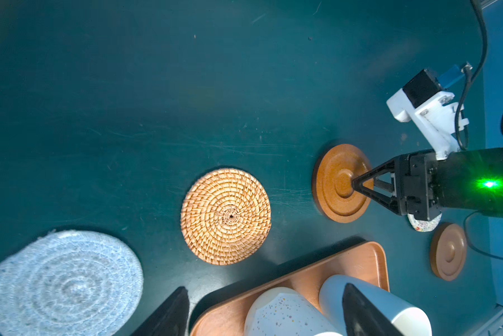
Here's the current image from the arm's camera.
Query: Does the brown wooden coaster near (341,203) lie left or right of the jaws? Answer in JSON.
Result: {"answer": "right"}
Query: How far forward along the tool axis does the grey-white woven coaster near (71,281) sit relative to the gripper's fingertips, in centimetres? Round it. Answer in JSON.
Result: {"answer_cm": 6}
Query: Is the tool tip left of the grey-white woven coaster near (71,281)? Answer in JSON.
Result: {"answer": false}
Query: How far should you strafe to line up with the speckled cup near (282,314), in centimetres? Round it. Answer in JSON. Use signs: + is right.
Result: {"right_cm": 2}
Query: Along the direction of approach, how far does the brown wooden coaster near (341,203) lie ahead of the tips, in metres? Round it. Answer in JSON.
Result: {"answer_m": 0.17}
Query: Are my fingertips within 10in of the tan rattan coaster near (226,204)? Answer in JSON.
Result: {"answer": true}
